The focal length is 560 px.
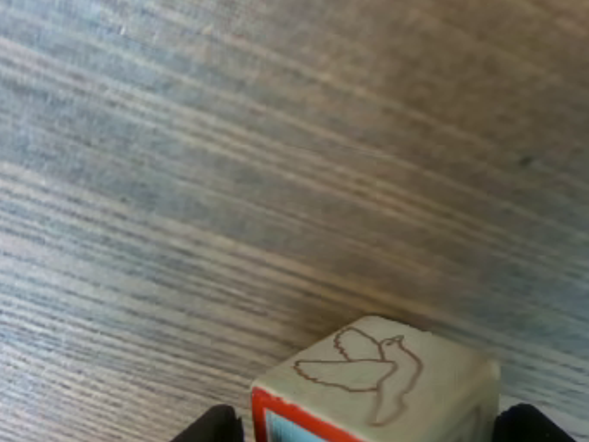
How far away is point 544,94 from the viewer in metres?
0.10

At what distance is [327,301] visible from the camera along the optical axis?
0.11 meters

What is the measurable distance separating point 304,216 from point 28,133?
5.2 centimetres

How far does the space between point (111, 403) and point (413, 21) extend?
0.321 feet

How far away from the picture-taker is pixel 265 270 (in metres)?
0.11

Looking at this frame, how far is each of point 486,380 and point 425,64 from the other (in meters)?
0.06

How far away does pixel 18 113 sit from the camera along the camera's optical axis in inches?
4.24

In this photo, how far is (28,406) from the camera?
12.5 cm

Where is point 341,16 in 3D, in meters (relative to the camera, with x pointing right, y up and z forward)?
(0.008, 0.036, 0.098)

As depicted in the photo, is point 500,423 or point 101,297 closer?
point 500,423

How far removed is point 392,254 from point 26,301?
7.3 centimetres

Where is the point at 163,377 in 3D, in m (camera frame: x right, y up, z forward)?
(-0.027, -0.033, 0.121)

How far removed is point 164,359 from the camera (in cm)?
12.0

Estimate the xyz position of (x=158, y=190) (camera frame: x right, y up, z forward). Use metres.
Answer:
(-0.025, 0.006, 0.110)

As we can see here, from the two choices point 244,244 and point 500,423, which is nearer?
point 500,423

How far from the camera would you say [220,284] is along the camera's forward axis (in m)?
0.11

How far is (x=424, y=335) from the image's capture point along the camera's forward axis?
0.337 feet

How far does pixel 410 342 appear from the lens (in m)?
0.10

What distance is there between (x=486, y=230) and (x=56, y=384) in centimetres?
9.4

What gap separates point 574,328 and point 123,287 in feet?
0.30
